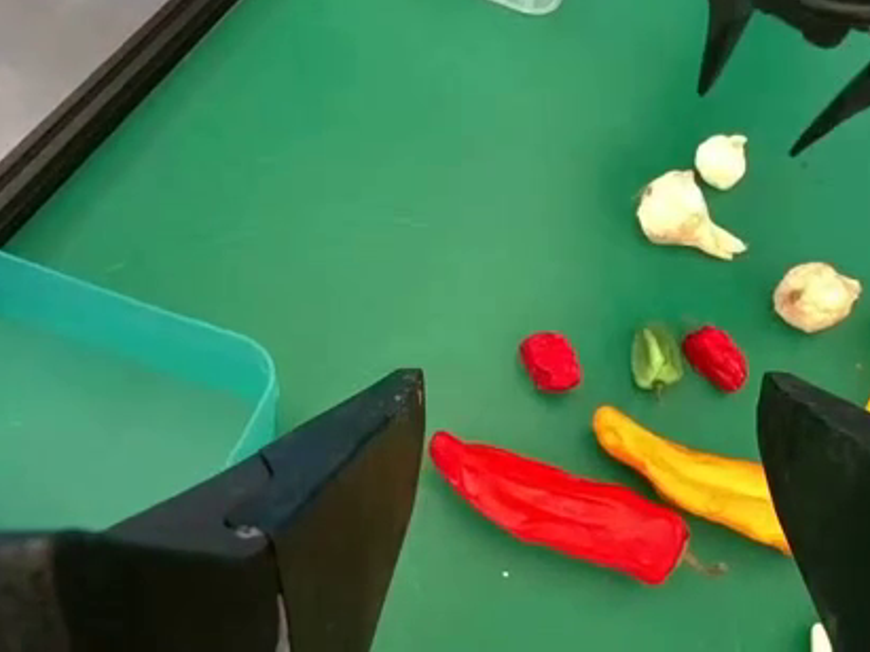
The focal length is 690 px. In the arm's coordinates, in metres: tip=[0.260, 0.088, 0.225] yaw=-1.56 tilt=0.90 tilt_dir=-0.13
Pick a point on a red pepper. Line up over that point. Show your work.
Red pepper: pixel (578, 515)
Where the gripper would land: (476, 582)
Offset right in the image ≈ 0.042 m
Offset up in the image ≈ 0.026 m
Image right, in the arm's axes = (cos(yaw), sin(yaw)) = (cos(-1.56), sin(-1.56)) = (0.011, -1.000)
Image up, in the arm's axes = (-sin(yaw), cos(yaw)) = (1.000, 0.011)
Move = offset right * image right + offset up * image up = 0.042 * (0.011, -1.000) + 0.026 * (1.000, 0.011) = (0.026, -0.042) m
Target = tip + move = (0.260, 0.088) + (0.026, -0.042) = (0.286, 0.046) m
Distance to move = sqrt(0.026^2 + (-0.042)^2) = 0.049 m
Already lined up (within 0.02 m)? 0.049 >= 0.02, so no
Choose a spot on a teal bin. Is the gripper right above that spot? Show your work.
Teal bin: pixel (56, 401)
Where the gripper would land: (476, 582)
Offset right in the image ≈ -0.196 m
Offset up in the image ≈ 0.072 m
Image right, in the arm's axes = (cos(yaw), sin(yaw)) = (cos(-1.56), sin(-1.56)) = (0.011, -1.000)
Image up, in the arm's axes = (-sin(yaw), cos(yaw)) = (1.000, 0.011)
Move = offset right * image right + offset up * image up = -0.196 * (0.011, -1.000) + 0.072 * (1.000, 0.011) = (0.070, 0.197) m
Target = tip + move = (0.260, 0.088) + (0.070, 0.197) = (0.330, 0.285) m
Distance to move = sqrt(0.070^2 + 0.197^2) = 0.209 m
Lined up (within 0.02 m)? 0.209 >= 0.02, so no
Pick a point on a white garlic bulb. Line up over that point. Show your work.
White garlic bulb: pixel (720, 155)
Where the gripper would land: (476, 582)
Offset right in the image ≈ 0.146 m
Offset up in the image ≈ 0.254 m
Image right, in the arm's axes = (cos(yaw), sin(yaw)) = (cos(-1.56), sin(-1.56)) = (0.011, -1.000)
Image up, in the arm's axes = (-sin(yaw), cos(yaw)) = (1.000, 0.011)
Move = offset right * image right + offset up * image up = 0.146 * (0.011, -1.000) + 0.254 * (1.000, 0.011) = (0.256, -0.143) m
Target = tip + move = (0.260, 0.088) + (0.256, -0.143) = (0.516, -0.055) m
Distance to move = sqrt(0.256^2 + (-0.143)^2) = 0.293 m
Already lined up (within 0.02 m)? 0.293 >= 0.02, so no
